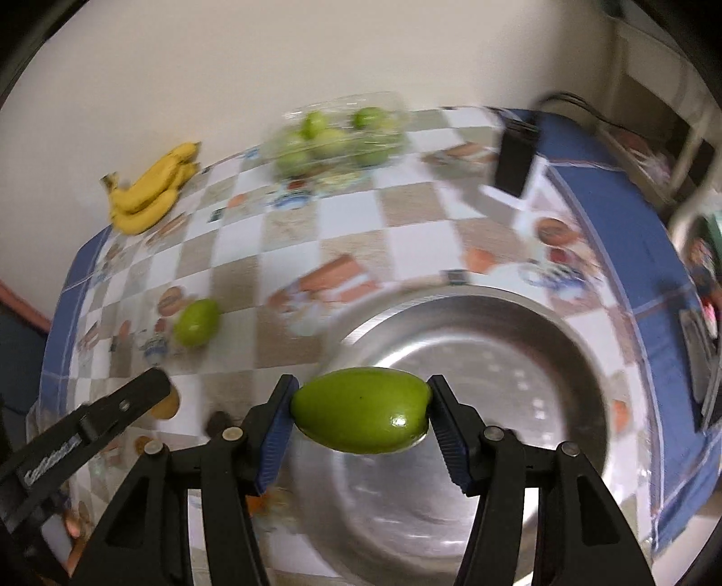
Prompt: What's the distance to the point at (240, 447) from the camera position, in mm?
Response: 71 mm

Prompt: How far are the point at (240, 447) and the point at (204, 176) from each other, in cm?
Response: 48.8 cm

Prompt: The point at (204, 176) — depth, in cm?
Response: 39.2 cm

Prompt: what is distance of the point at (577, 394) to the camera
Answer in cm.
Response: 15.4 cm

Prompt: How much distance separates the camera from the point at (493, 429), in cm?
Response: 7.5 cm

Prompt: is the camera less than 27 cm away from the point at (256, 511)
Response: yes

